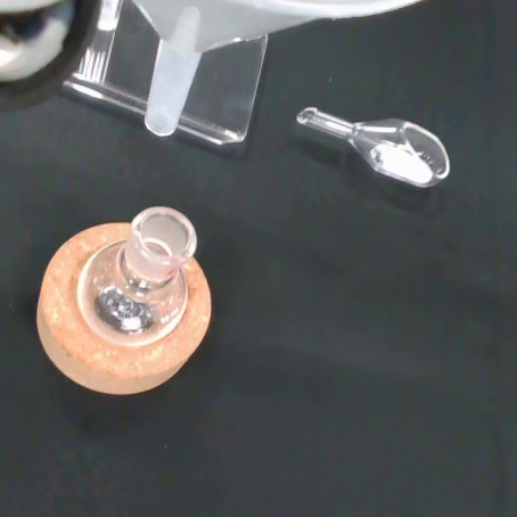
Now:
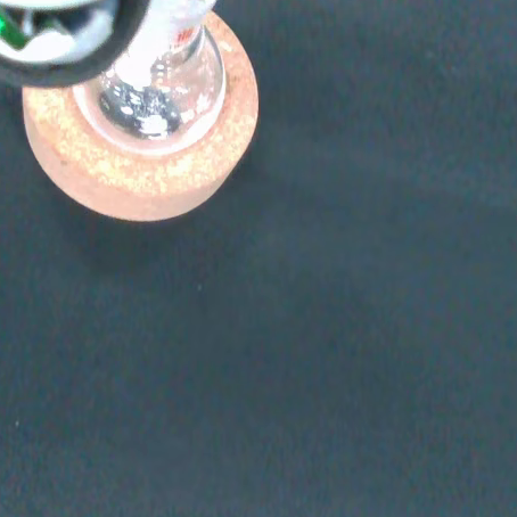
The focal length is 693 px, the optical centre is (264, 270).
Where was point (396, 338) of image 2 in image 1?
[321, 482]
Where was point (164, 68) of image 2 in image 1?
[145, 290]
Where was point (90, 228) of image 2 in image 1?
[83, 401]
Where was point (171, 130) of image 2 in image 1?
[145, 327]
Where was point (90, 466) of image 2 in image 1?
out of view
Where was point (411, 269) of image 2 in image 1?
[331, 426]
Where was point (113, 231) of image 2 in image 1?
[100, 403]
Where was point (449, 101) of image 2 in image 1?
[354, 296]
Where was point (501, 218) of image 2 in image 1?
[399, 383]
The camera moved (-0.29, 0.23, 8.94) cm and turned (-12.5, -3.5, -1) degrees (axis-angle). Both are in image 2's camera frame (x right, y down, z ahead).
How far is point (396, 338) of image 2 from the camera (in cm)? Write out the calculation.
Match in image 1: (321, 482)
Lens distortion: small
Corrected for the turn = (321, 482) rotated by (12.5, 3.5, 1) degrees = (359, 327)
Shift in x = 359 − 396 = -37 px
Pixels from centre = 359 − 264 = 95 px
Depth = (focal length × move right − pixels from centre × move ahead) / shift = (693 × (-0.29) − 95 × 8.94) / (-37) = (-200.97 − 849.3) / (-37) = -1050.27 / (-37) = 28.4 cm
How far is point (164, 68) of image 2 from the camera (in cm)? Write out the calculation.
Match in image 1: (145, 290)
Lens distortion: small
Corrected for the turn = (145, 290) rotated by (12.5, 3.5, 1) degrees = (188, 136)
Shift in y = 136 − 68 = 68 px
Pixels from centre = 136 − 270 = -134 px
Depth = (focal length × move down − pixels from centre × move ahead) / shift = (693 × 0.23 − (-134) × 8.94) / 68 = (159.39 − (-1197.96)) / 68 = 1357.35 / 68 = 20.0 cm
